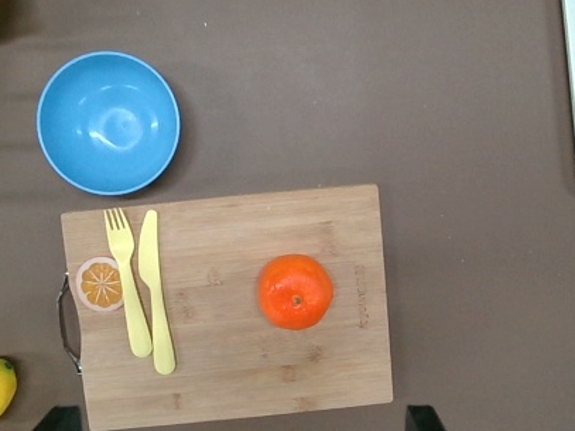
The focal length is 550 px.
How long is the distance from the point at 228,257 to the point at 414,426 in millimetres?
441

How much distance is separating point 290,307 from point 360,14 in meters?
0.306

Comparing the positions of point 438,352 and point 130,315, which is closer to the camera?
point 130,315

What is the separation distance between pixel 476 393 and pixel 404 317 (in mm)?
120

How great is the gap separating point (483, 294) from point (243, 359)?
0.883ft

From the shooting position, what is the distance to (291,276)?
521 millimetres

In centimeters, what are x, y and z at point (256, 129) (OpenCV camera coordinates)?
(-3.3, -9.0, 57.1)

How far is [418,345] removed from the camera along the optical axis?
0.601 m

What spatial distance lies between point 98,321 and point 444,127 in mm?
417

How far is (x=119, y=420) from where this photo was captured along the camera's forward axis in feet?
1.917

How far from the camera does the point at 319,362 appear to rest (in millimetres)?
585

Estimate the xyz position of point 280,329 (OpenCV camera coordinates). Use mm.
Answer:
(-8, 121, 580)

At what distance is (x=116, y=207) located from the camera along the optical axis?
57.4 cm

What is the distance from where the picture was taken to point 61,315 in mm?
581

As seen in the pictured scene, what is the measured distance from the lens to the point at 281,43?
0.563m

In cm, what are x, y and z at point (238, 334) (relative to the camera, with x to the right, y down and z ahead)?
(-5.2, 12.5, 57.9)

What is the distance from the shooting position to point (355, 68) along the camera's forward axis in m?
0.569

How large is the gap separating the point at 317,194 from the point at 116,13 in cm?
27.6

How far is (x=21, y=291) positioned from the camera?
57.8 cm
